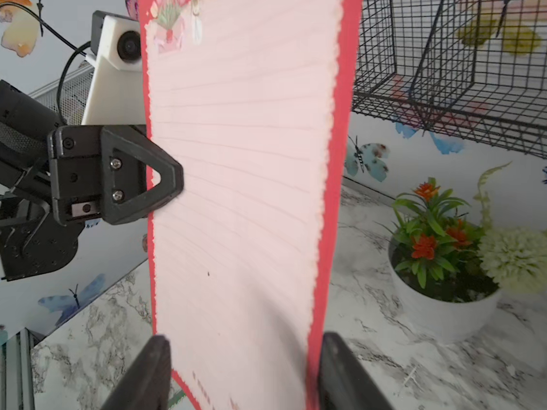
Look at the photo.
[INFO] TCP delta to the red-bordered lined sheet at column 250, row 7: 0.5 cm to the right / 8.4 cm up / 7.2 cm forward
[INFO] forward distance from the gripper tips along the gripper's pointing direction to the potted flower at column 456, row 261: 22.7 cm
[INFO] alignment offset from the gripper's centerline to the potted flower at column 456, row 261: 25.0 cm to the right / 16.4 cm down
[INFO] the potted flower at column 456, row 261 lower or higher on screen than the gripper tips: higher
